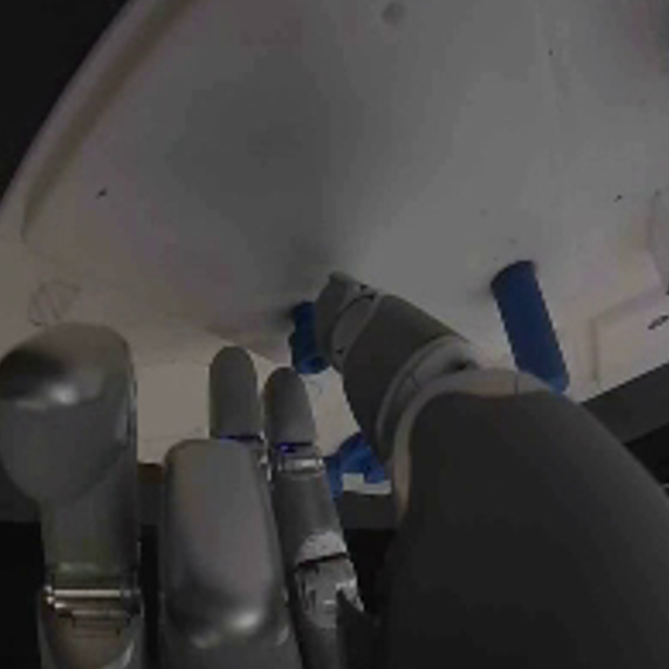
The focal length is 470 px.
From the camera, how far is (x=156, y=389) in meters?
0.177

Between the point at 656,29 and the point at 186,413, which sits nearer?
the point at 656,29

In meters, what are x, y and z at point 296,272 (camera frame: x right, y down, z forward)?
(-0.010, -0.014, 0.127)

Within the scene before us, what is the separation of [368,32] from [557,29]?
0.165ft

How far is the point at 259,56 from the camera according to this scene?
78mm

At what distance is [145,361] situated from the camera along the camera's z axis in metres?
0.161

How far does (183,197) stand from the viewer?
0.097m

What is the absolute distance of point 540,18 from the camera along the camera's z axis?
0.270ft

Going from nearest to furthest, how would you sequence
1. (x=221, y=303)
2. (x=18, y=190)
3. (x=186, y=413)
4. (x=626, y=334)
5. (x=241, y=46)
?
1. (x=241, y=46)
2. (x=18, y=190)
3. (x=221, y=303)
4. (x=186, y=413)
5. (x=626, y=334)

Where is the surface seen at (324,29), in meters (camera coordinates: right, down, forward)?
(-0.003, -0.043, 0.077)

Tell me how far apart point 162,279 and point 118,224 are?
20mm

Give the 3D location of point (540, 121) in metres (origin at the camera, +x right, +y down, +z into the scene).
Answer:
(0.048, -0.044, 0.103)

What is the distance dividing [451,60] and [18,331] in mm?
132

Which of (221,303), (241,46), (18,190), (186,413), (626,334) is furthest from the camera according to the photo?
(626,334)

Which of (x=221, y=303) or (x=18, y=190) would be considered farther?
(x=221, y=303)

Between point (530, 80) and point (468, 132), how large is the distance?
17mm

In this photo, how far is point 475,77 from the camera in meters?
0.091

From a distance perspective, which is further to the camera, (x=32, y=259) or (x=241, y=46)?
(x=32, y=259)

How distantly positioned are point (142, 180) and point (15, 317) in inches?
2.66

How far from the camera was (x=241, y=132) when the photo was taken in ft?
0.293

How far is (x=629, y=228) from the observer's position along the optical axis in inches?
6.49

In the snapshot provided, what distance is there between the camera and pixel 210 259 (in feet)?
0.372

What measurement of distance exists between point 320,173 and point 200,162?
0.026 m
